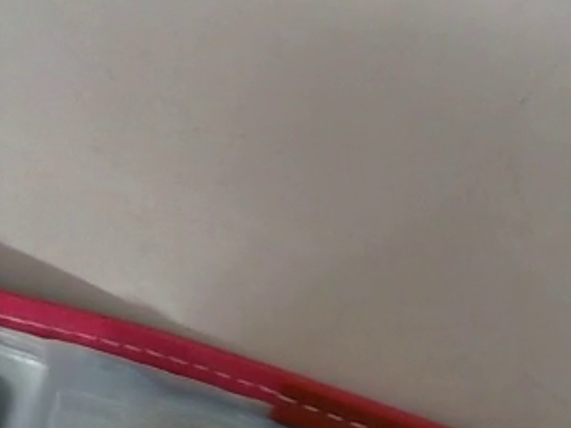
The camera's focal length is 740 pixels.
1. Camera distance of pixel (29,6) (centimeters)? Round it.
Approx. 9 centimeters.
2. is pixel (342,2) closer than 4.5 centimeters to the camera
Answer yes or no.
No.
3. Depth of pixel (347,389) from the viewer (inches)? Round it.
Approx. 4 inches.
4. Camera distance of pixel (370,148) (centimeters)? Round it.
Approx. 9 centimeters.
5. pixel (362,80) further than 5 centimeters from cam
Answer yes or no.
Yes.
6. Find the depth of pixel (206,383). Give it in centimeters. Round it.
Approx. 9 centimeters.
